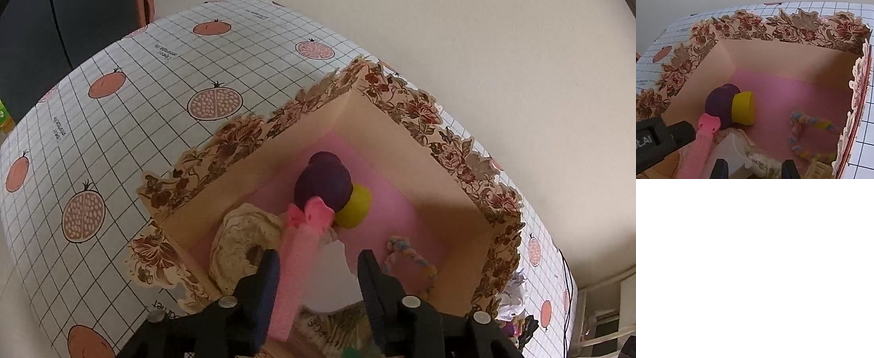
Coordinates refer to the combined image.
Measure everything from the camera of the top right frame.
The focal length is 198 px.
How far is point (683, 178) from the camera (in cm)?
20.3
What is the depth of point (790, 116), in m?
0.249
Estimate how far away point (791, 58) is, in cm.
24.9
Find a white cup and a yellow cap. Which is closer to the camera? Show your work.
White cup: pixel (732, 156), depth: about 20.4 cm
Yellow cap: pixel (744, 111), depth: about 24.2 cm
Depths: 20.4 < 24.2
Closer to the camera: white cup
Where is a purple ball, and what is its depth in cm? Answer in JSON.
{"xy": [718, 103], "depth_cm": 24.6}
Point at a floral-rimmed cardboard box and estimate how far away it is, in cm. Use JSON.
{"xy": [781, 26], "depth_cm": 21.6}
